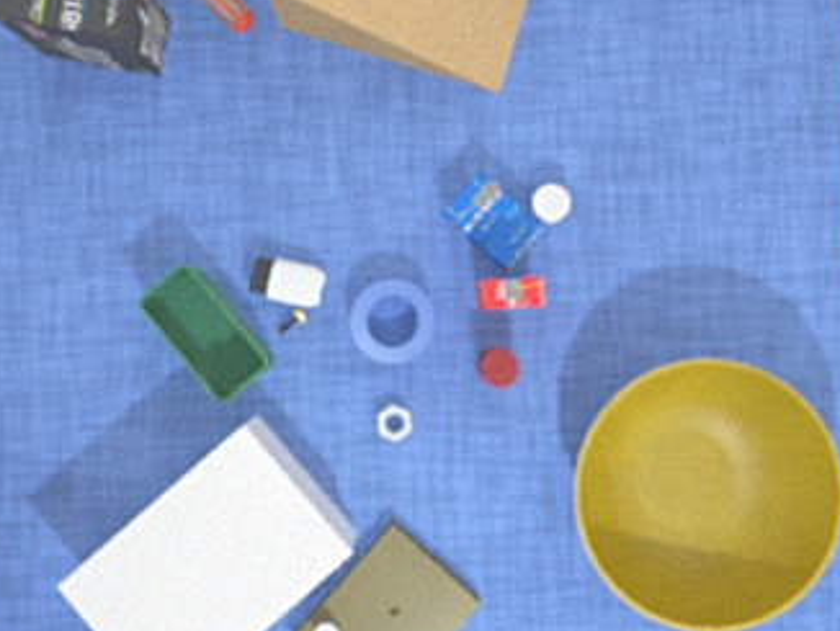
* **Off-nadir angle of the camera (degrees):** 1
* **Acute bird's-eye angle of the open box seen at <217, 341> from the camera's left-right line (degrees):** 50
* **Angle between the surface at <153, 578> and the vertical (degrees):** 90
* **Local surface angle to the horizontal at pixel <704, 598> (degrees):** 62
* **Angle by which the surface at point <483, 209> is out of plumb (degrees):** 90
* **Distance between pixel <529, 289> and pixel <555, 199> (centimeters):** 7.3
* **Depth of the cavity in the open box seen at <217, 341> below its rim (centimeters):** 3.1
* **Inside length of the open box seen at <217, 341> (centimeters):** 7.7
